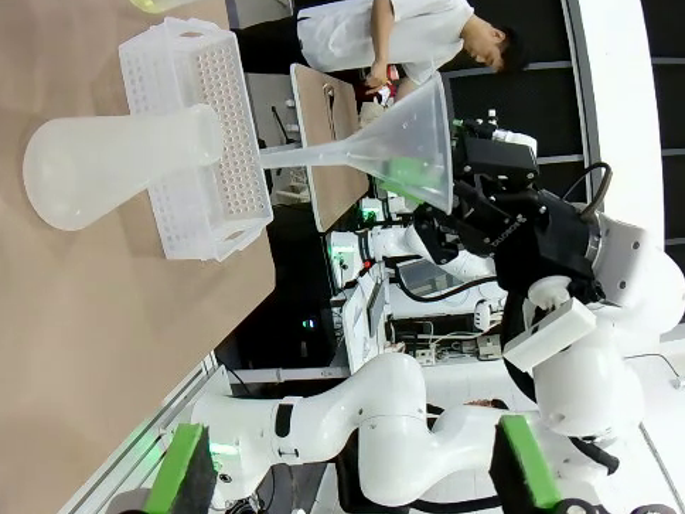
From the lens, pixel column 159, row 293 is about 57.0 cm away.
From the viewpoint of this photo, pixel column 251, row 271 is 84.5 cm away.
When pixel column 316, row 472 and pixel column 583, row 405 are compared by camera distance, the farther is pixel column 316, row 472.
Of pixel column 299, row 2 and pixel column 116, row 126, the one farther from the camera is pixel column 299, row 2.
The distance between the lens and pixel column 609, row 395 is 43.2 cm.
